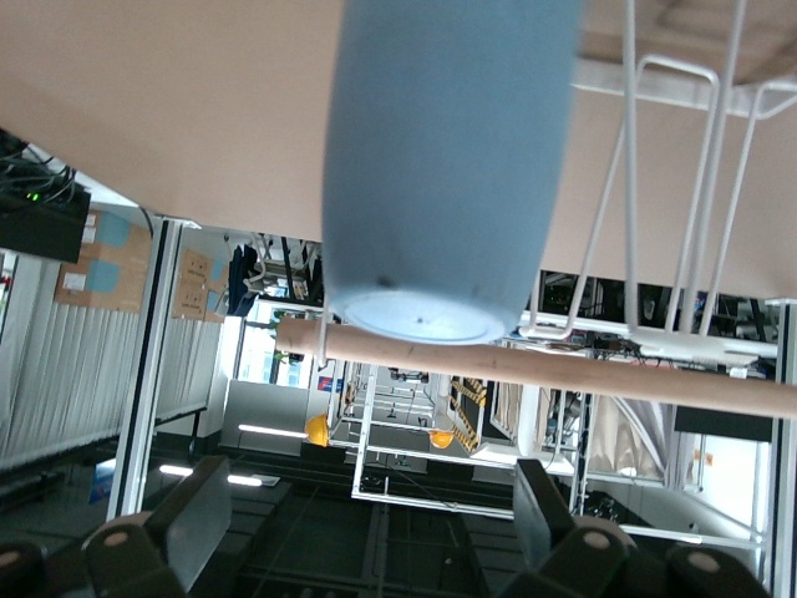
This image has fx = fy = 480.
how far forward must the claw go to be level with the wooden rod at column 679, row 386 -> 0.026 meters
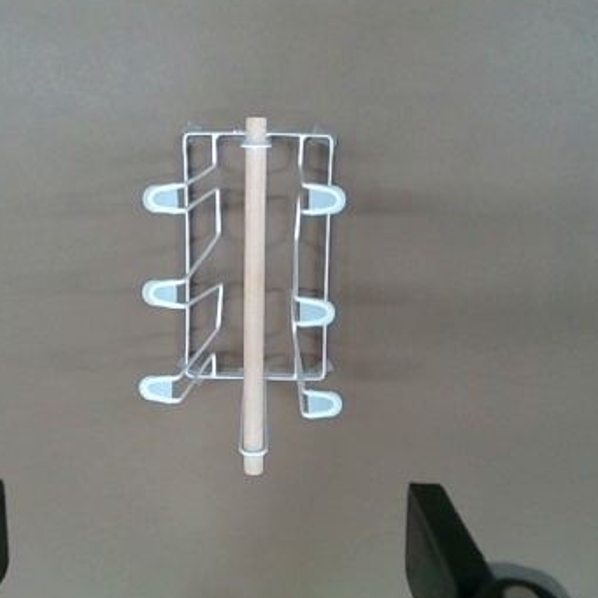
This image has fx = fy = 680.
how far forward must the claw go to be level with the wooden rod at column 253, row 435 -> 0.307 meters
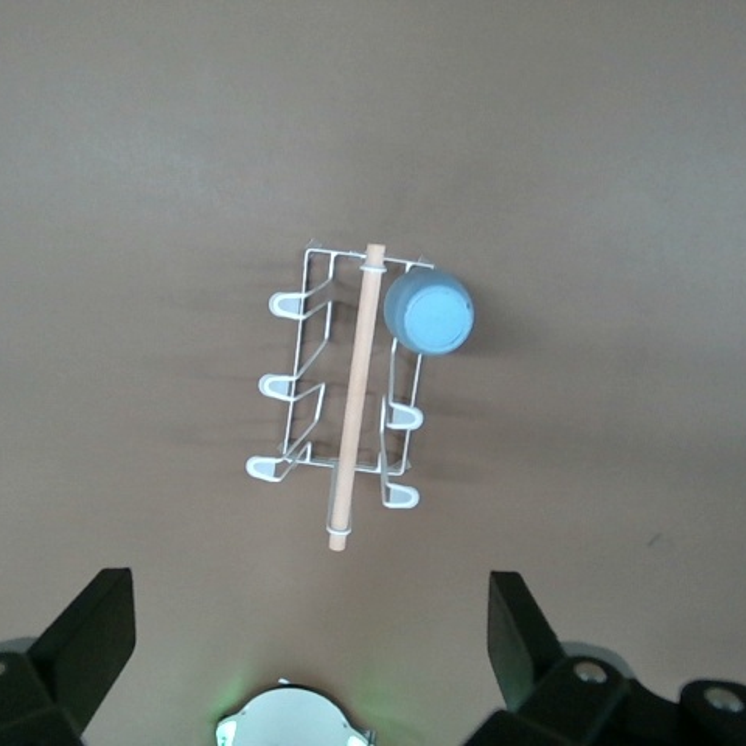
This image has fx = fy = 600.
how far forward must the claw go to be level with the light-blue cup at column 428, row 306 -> 0.311 meters
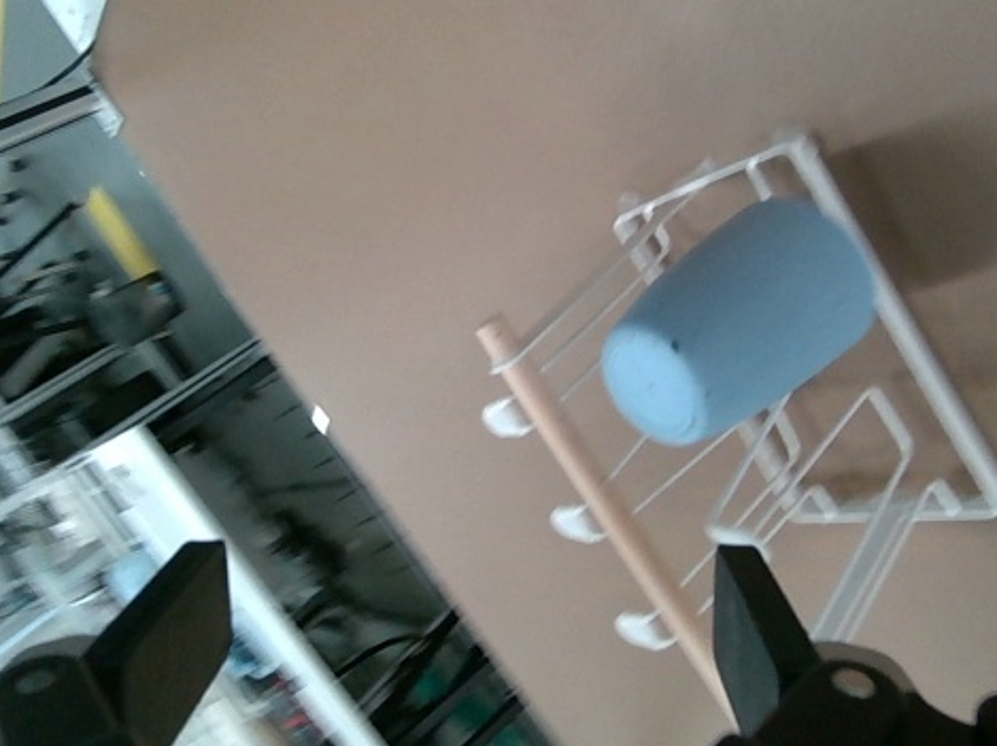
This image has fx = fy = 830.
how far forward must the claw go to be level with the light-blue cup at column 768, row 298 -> 0.157 meters
